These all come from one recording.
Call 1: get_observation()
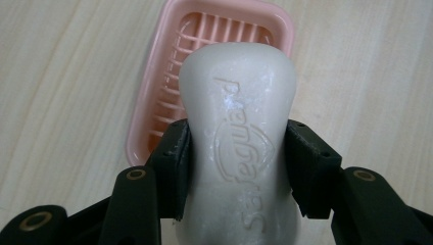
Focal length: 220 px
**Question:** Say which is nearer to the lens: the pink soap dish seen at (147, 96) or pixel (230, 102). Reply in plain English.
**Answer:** When the pink soap dish seen at (147, 96) and pixel (230, 102) are compared by distance to the camera, the closer is pixel (230, 102).

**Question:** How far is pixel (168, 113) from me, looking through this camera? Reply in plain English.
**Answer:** The range from the camera to pixel (168, 113) is 15.0cm.

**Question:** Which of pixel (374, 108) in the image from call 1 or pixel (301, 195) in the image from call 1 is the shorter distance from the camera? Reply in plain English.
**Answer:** Looking at pixel (374, 108) in the image from call 1 and pixel (301, 195) in the image from call 1, the camera sits closer to pixel (301, 195) in the image from call 1.

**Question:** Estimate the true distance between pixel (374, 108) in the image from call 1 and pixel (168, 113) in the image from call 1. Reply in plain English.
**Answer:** The estimated distance from pixel (168, 113) in the image from call 1 to pixel (374, 108) in the image from call 1 is 15.1cm.

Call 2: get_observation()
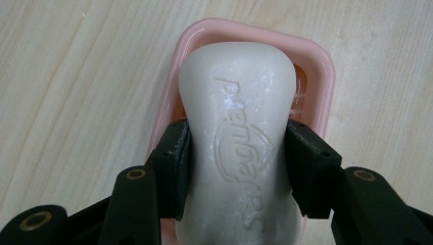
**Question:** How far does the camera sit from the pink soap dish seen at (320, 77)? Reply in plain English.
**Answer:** The camera depth at the pink soap dish seen at (320, 77) is 11.5cm.

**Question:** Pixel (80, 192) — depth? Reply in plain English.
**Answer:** Pixel (80, 192) lies at roughly 14.1cm from the camera.

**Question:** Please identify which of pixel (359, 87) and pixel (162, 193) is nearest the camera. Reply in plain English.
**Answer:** Between pixel (359, 87) and pixel (162, 193), the one that comes first in depth is pixel (162, 193).

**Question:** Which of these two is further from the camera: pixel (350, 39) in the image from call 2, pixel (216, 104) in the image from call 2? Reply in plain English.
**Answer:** Of pixel (350, 39) in the image from call 2 and pixel (216, 104) in the image from call 2, the more distant from the viewpoint is pixel (350, 39) in the image from call 2.

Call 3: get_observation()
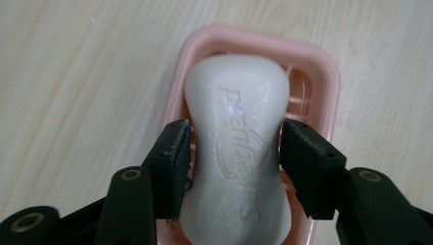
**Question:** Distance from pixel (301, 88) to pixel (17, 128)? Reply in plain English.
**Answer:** distance from pixel (17, 128) to pixel (301, 88) is roughly 17.8cm

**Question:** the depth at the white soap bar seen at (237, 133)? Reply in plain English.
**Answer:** Along the camera's viewing axis, the white soap bar seen at (237, 133) is 8.1cm out.

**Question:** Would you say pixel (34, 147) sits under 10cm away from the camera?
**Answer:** No.

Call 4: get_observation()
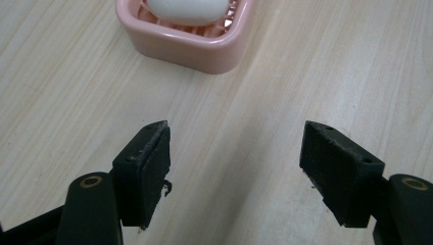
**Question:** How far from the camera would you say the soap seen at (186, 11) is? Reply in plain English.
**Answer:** Measured from the camera, the soap seen at (186, 11) is 13.1cm away.

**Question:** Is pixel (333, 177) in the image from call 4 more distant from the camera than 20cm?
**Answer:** No.

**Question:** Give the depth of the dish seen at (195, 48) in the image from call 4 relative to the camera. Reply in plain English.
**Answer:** The dish seen at (195, 48) in the image from call 4 is at a depth of 13.7cm.

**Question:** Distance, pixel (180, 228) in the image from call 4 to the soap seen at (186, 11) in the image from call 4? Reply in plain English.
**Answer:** The actual distance between pixel (180, 228) in the image from call 4 and the soap seen at (186, 11) in the image from call 4 is close to 13.4cm.

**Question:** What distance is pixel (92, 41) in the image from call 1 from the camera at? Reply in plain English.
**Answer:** Measured from the camera, pixel (92, 41) in the image from call 1 is 16.7cm away.

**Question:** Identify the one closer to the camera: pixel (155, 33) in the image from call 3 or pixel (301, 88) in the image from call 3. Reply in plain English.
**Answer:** Of pixel (155, 33) in the image from call 3 and pixel (301, 88) in the image from call 3, the lower depth value goes to pixel (301, 88) in the image from call 3.

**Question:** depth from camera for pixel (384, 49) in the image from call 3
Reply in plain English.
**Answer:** From the lens, pixel (384, 49) in the image from call 3 is about 14.7cm away.

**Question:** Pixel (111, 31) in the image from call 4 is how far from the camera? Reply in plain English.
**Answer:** Relative to the camera, pixel (111, 31) in the image from call 4 sits at a depth of 17.2cm.

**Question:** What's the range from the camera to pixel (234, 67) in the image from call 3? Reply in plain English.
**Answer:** Seen from the camera, pixel (234, 67) in the image from call 3 lies at a depth of 8.5cm.

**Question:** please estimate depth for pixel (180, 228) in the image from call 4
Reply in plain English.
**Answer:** The picture puts pixel (180, 228) in the image from call 4 at a depth of 14.2cm.

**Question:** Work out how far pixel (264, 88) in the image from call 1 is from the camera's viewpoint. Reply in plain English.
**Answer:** Measured from the camera, pixel (264, 88) in the image from call 1 is 7.8cm away.

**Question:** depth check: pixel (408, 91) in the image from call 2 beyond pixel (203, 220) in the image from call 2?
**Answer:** Yes.

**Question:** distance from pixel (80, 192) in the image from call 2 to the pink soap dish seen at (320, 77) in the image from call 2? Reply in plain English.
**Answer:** A string stretched from pixel (80, 192) in the image from call 2 to the pink soap dish seen at (320, 77) in the image from call 2 would measure 15.9cm.

